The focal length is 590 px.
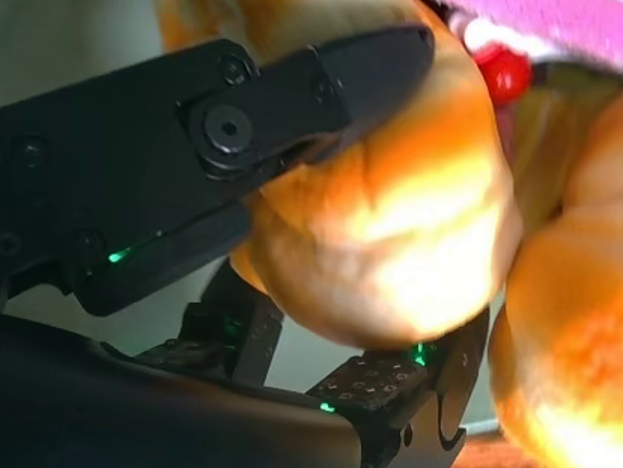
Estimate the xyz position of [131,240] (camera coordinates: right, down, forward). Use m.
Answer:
(-0.022, 0.001, 0.075)

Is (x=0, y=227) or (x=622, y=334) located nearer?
(x=0, y=227)

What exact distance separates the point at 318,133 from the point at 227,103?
0.046 ft

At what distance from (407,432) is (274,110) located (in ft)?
0.183

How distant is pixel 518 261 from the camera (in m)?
0.117

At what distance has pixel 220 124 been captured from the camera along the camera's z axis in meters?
0.080

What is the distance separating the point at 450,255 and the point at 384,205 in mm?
17

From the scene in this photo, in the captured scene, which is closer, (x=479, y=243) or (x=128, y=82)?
(x=128, y=82)

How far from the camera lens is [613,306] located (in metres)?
0.091

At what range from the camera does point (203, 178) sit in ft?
0.265

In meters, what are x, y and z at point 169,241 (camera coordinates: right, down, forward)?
(-0.019, 0.001, 0.080)

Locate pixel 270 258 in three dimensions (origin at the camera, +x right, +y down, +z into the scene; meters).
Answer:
(-0.008, 0.005, 0.115)

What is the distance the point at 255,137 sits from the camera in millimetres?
82

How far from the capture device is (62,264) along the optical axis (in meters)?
0.072

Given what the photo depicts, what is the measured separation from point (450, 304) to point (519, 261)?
0.058ft

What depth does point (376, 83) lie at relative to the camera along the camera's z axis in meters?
0.095

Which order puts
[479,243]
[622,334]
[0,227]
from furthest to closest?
[479,243], [622,334], [0,227]

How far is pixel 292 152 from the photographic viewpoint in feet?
0.288

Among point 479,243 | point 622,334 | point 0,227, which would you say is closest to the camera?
point 0,227

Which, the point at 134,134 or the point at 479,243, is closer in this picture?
the point at 134,134

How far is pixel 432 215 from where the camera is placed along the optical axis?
0.346ft
